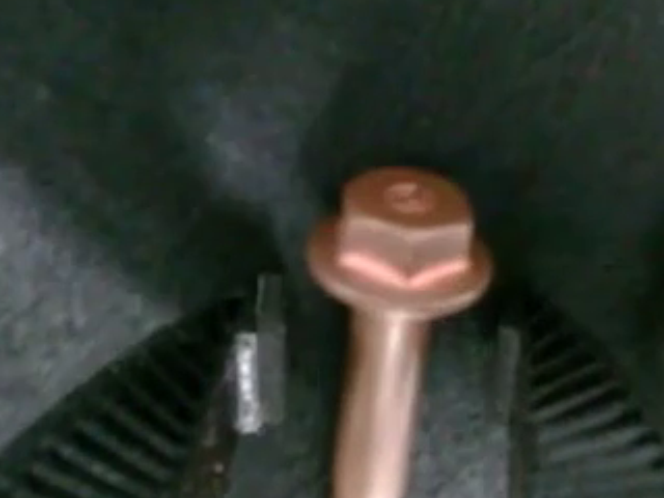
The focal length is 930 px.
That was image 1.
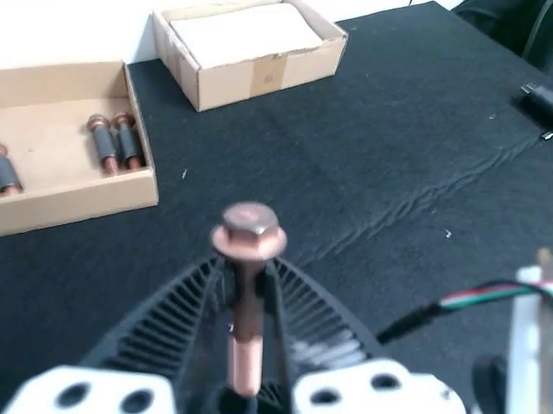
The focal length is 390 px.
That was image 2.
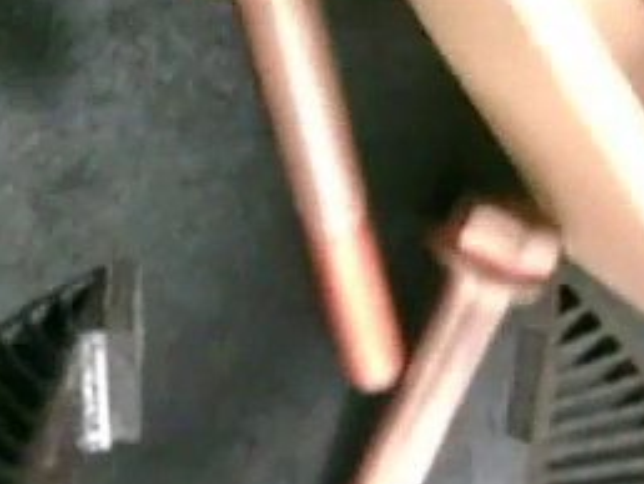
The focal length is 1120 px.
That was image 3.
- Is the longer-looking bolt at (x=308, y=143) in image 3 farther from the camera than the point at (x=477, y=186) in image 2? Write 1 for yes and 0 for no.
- 0
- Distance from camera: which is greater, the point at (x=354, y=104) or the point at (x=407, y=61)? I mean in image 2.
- the point at (x=407, y=61)
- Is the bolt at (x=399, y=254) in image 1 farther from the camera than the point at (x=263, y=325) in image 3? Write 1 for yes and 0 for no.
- 0
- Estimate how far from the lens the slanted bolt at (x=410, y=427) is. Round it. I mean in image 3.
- about 16 cm
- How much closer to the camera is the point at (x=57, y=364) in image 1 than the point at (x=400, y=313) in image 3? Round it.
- 4 cm
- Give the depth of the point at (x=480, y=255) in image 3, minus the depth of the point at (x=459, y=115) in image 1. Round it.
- 4 cm
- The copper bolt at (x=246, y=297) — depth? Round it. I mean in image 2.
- about 12 cm
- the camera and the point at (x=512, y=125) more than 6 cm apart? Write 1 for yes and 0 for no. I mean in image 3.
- 1
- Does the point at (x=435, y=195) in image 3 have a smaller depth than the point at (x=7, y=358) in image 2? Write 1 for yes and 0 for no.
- 1
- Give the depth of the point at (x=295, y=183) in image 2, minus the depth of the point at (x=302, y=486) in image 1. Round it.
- 22 cm
